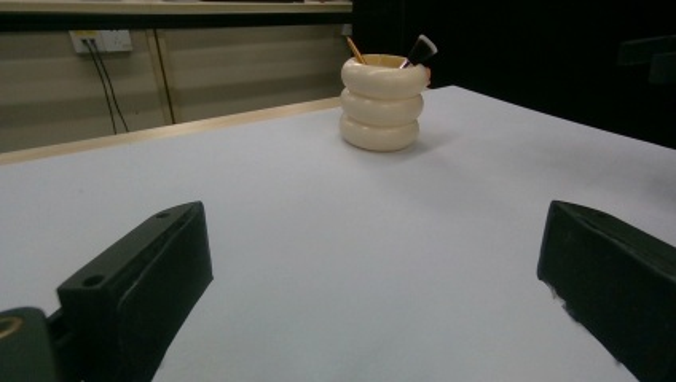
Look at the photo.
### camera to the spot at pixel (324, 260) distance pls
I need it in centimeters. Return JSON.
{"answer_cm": 26.0}

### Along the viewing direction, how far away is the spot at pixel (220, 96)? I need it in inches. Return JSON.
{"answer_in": 62.5}

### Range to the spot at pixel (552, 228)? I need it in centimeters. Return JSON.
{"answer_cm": 8.9}

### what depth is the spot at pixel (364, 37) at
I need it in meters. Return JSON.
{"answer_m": 1.476}

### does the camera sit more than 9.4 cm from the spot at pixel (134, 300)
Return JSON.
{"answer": false}

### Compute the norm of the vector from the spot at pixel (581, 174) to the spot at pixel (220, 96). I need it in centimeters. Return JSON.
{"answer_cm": 150.5}

